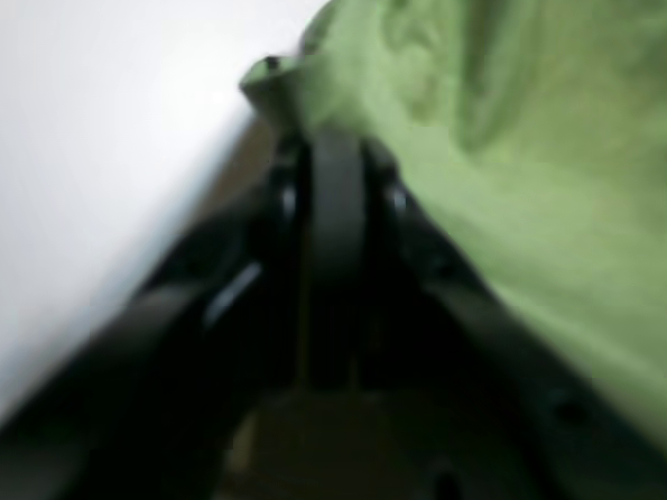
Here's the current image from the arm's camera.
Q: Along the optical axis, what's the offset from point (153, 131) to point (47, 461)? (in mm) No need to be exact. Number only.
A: -155
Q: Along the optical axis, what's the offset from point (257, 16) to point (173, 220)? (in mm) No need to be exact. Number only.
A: -34
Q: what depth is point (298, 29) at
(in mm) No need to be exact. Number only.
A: 246
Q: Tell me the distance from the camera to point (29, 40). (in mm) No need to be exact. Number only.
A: 200
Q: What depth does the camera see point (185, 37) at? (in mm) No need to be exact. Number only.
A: 225
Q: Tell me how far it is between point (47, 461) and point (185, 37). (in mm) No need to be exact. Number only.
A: 198
